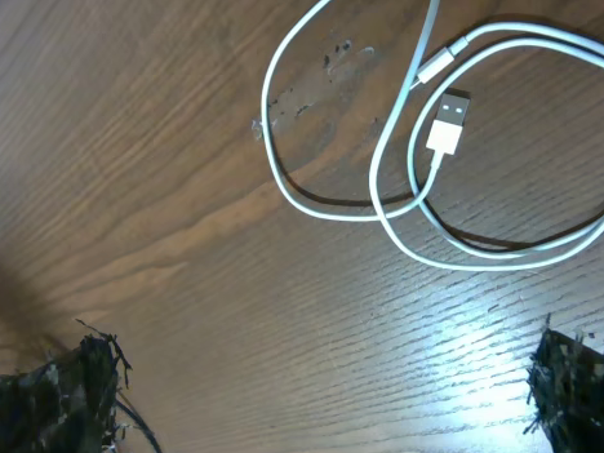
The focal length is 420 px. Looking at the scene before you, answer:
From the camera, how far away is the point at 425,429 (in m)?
0.244

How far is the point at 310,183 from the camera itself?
235 millimetres

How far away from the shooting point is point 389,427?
25.5 cm

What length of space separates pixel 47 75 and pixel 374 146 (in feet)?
0.821

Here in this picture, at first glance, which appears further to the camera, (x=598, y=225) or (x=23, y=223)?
(x=23, y=223)

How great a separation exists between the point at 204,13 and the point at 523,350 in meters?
0.249

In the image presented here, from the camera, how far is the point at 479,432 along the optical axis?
230 millimetres

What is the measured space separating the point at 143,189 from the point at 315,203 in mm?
131

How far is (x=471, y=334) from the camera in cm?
21.7

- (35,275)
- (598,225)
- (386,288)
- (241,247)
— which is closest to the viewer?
(598,225)

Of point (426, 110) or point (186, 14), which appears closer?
point (426, 110)

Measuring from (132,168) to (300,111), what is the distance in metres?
0.136

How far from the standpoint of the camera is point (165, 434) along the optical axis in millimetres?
358

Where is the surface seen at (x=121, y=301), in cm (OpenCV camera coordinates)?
(-14.2, 5.9, 33.6)

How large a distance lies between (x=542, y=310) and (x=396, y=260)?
0.074 m

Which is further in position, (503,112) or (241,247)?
(241,247)

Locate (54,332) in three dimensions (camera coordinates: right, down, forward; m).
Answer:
(-0.228, 0.098, 0.391)

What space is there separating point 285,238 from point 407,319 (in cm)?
8.4

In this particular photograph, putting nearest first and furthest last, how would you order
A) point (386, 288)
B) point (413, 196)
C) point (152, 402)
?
point (413, 196) → point (386, 288) → point (152, 402)

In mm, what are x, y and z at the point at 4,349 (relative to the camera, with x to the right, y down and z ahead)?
(-309, 127, 442)

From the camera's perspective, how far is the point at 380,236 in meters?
0.225

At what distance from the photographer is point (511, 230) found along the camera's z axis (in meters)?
0.194

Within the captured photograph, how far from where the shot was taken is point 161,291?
12.29 inches
